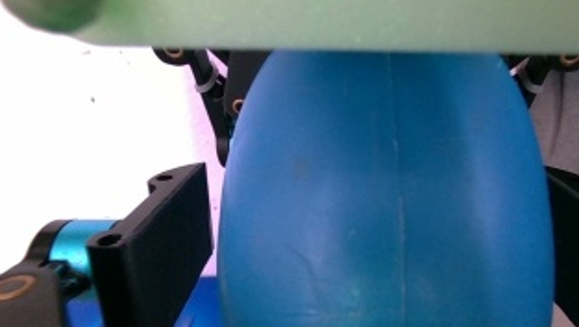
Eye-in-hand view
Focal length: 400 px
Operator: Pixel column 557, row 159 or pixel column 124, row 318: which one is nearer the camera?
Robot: Pixel column 124, row 318 is in front.
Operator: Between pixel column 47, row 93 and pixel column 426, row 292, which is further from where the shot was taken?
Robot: Pixel column 47, row 93 is deeper.
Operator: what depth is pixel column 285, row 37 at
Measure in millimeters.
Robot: 38 millimetres from the camera.
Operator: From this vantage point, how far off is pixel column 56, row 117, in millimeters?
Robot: It's roughly 304 millimetres from the lens.
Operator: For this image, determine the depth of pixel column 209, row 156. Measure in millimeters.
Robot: 303 millimetres.
